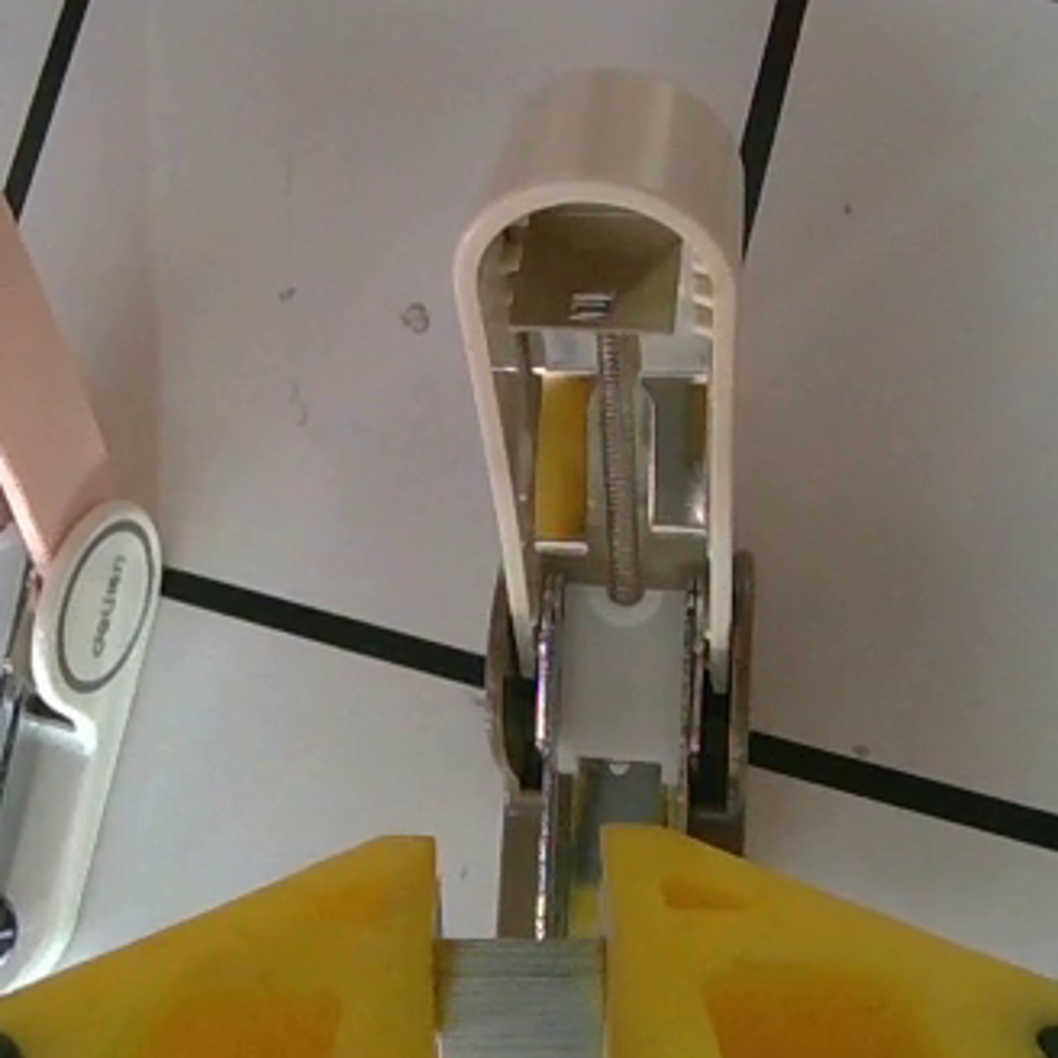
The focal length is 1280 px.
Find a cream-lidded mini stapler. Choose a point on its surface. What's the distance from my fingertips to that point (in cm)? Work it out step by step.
Where the fingertips would meet: pixel (517, 906), depth ≈ 9.3 cm
Cream-lidded mini stapler: pixel (601, 259), depth ≈ 9.9 cm
Ahead = object depth - fingertip depth = 9.9 - 9.3 = 0.6 cm
Right of the fingertips ≈ 0.7 cm
Down from the fingertips ≈ -4.8 cm
Straight-line distance = sqrt(ahead^2 + right^2 + down^2) = sqrt(0.6^2 + 0.7^2 + (-4.8)^2) = 4.9 cm
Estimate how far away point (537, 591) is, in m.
0.130
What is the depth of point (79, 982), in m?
0.069
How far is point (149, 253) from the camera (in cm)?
17.5
